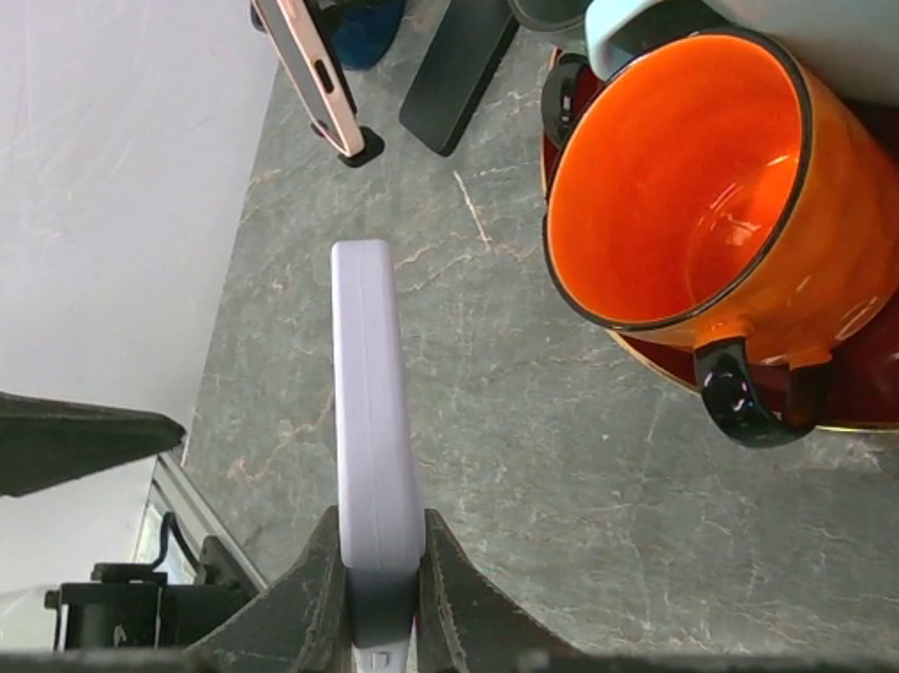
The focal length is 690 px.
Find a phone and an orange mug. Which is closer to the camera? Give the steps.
Phone: at (308, 60), depth ≈ 35.8 cm
Orange mug: at (732, 225), depth ≈ 26.1 cm
Compare the depths: 26.1 < 35.8
Closer: orange mug
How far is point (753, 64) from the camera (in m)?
0.189
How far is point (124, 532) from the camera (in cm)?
83.8
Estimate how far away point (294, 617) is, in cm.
8.7
